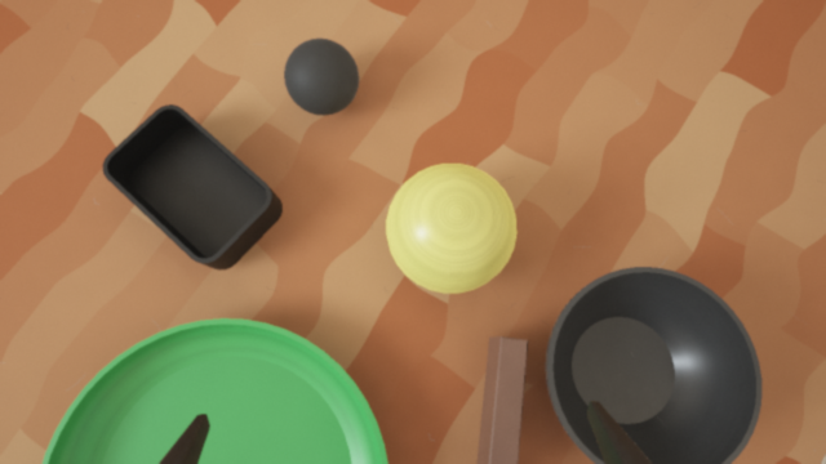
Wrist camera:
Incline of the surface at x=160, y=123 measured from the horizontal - 89 deg
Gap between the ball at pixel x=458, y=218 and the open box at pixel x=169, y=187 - 6.4 cm
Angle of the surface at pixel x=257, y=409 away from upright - 90 deg
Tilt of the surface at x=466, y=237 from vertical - 68 deg
